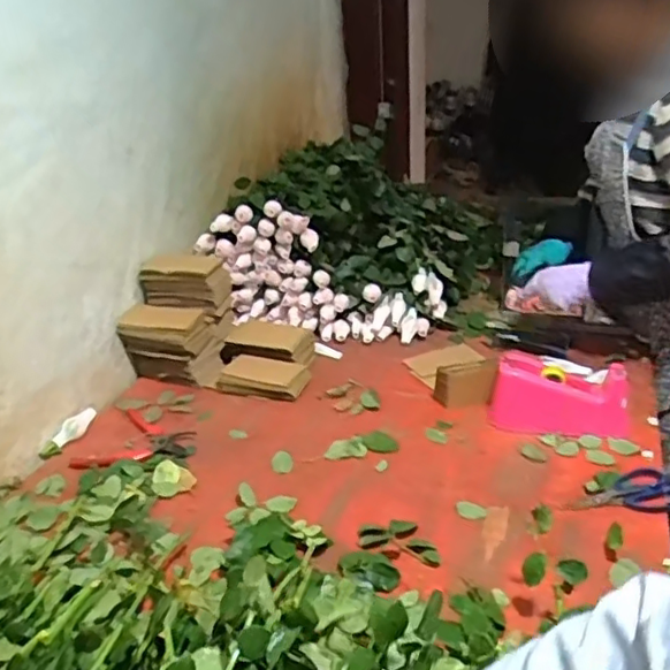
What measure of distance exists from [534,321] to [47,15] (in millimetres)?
1069

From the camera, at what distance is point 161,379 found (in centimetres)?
132.2

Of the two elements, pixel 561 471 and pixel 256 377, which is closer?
pixel 561 471

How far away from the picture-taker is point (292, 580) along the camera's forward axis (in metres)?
0.798

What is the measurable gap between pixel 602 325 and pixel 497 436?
19.31 inches

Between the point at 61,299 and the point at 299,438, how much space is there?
1.481ft

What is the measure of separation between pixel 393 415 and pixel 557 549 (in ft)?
1.180

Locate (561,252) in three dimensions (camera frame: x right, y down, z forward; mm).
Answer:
(500, -182, 1531)

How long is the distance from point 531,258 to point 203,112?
2.639 feet

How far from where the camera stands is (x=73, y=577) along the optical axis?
0.868 m

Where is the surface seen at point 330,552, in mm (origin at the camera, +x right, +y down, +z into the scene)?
(-5, 282, 902)

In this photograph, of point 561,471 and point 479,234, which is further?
point 479,234

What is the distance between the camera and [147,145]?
1324 millimetres

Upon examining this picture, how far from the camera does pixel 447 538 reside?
0.909m

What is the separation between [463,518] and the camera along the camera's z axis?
3.119ft

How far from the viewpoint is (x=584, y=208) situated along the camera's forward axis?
201.8 cm

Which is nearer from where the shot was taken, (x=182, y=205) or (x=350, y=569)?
(x=350, y=569)

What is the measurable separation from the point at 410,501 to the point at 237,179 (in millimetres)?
980

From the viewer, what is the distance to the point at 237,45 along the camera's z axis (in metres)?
1.661

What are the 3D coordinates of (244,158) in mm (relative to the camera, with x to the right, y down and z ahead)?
(-225, -440, 1726)

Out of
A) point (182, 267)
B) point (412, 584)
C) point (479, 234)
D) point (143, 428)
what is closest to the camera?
point (412, 584)

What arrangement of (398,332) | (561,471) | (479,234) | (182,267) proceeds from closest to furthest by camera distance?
(561,471) → (182,267) → (398,332) → (479,234)

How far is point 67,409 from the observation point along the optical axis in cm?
117.1
